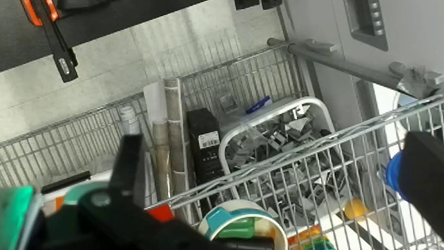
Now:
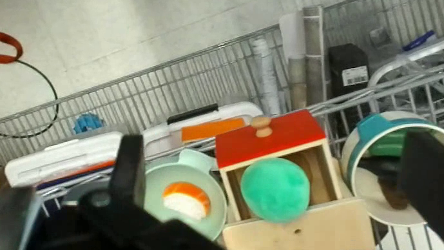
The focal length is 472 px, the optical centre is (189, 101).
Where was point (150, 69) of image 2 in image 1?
[23, 136]
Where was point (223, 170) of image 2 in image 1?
out of view
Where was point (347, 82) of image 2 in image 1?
[202, 145]
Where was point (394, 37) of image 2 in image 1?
[239, 102]
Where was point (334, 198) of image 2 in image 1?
out of view
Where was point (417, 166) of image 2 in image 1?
on the gripper
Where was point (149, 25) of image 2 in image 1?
[19, 91]
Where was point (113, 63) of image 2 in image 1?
out of view
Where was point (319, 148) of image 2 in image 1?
hidden
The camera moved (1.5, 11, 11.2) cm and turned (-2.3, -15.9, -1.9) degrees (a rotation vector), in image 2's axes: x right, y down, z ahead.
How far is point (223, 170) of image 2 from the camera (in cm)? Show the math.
Match in image 1: out of view, so can't triangulate
Depth by eye ≈ 48.3 cm
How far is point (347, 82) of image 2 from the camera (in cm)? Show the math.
Match in image 1: (202, 145)
Lens distortion: small
With the camera's turn undone = (202, 145) rotated by (2.3, 15.9, 1.9) degrees = (336, 130)
Shift in y = 130 - 82 = 48 px
Pixels from centre = 130 - 101 = 29 px
Depth = (focal length * move down - pixels from centre * move ahead) / shift = (472 * 11 - 29 * 11.2) / 48 = (5192 - 324.8) / 48 = 4867.2 / 48 = 101.4 cm
